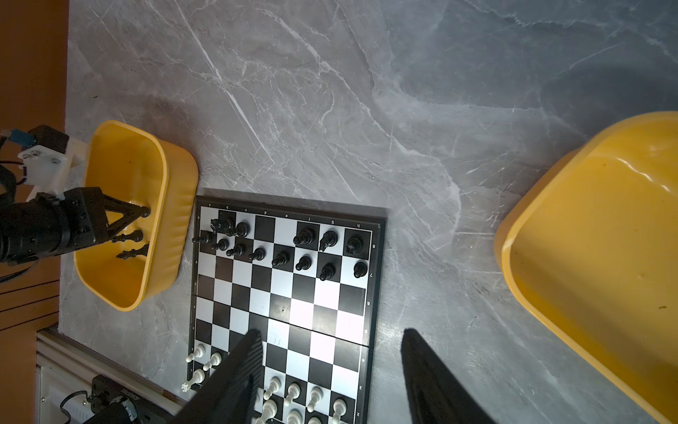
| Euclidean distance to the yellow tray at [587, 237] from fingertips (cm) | 27.6 |
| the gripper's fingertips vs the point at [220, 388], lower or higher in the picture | higher |
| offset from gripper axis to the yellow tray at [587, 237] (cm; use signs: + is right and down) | [24.4, 3.9] |
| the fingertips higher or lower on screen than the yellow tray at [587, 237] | lower |
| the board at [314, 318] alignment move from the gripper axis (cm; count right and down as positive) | [-1.9, 16.8] |
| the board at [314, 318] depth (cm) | 30.1 |
